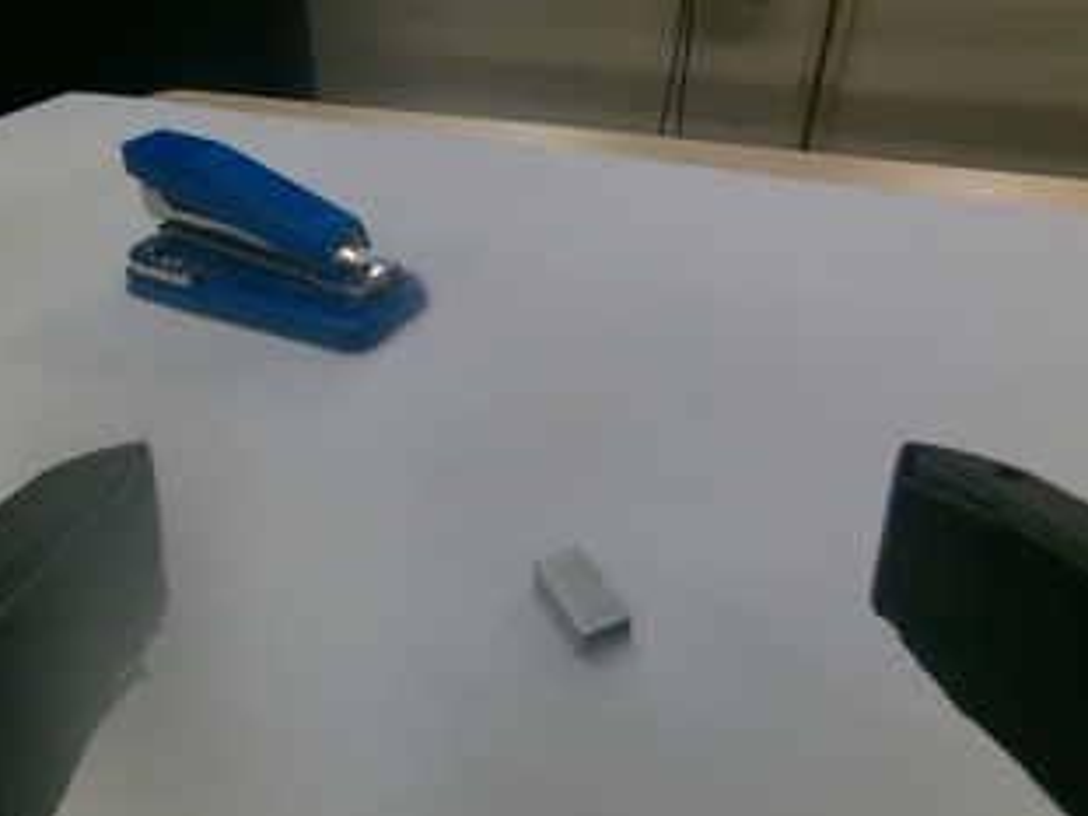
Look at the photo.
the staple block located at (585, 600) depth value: 17.7 cm.
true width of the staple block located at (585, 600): 1.5 cm.
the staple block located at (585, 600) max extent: 2.4 cm.
